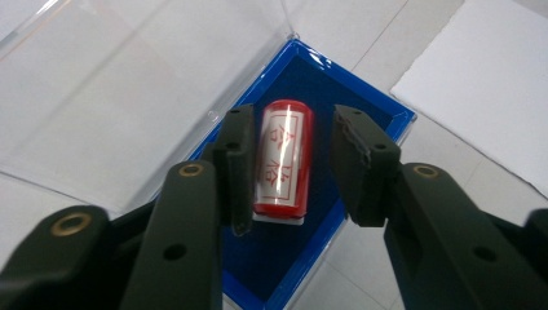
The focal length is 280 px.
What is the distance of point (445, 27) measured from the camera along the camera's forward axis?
18.4 centimetres

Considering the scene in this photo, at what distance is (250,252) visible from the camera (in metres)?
0.14

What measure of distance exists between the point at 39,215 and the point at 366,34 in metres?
0.23

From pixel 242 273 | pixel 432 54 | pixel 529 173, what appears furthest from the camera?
pixel 432 54

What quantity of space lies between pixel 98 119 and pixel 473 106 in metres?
0.23

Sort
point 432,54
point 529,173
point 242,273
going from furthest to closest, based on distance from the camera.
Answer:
point 432,54 → point 529,173 → point 242,273

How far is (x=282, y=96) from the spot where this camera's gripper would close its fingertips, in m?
0.06

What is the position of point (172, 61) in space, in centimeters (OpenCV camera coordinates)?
(-6.6, -6.1, 18.0)

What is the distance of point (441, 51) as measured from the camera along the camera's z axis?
0.18m

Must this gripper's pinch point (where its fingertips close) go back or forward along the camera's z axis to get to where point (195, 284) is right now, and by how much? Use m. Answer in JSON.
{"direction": "back", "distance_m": 0.061}

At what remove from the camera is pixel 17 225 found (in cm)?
15.5

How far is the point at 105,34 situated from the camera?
0.19 m

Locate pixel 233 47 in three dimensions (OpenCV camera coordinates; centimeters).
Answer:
(-2.7, -7.1, 18.3)

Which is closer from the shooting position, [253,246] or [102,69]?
[253,246]

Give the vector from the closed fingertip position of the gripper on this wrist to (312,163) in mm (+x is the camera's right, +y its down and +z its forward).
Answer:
(15, 9, 40)

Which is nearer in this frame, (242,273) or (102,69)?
(242,273)

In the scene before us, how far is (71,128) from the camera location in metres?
0.17

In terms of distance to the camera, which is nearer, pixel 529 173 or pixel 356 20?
pixel 529 173

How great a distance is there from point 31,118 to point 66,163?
0.130 ft

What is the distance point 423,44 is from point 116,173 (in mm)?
206

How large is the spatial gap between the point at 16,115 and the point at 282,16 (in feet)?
0.59

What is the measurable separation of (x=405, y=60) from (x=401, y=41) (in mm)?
14

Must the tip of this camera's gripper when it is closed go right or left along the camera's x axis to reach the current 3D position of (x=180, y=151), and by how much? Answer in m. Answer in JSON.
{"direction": "left", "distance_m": 0.060}

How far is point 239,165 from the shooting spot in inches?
3.24

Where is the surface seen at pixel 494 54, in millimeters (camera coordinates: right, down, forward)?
(141, -64, 178)

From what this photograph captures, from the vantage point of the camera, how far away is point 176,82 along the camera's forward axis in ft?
0.58

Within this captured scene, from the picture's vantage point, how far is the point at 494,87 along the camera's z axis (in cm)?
17.2
